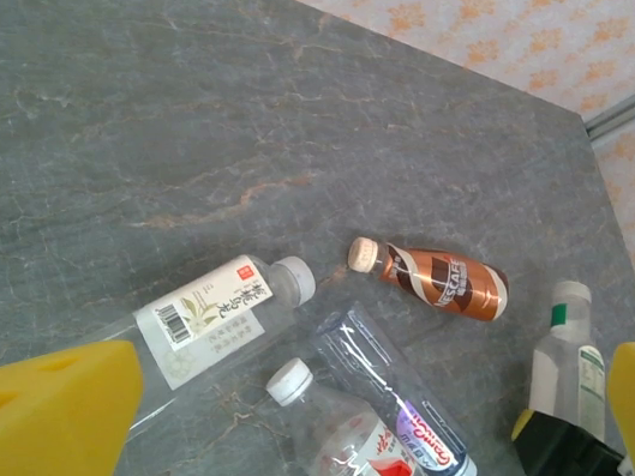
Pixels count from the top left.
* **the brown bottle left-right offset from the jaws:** 78 mm right
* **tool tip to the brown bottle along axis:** 301 mm
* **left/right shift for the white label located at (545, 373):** 172 mm right
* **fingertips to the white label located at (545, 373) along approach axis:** 275 mm
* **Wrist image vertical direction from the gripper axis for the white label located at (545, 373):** Down
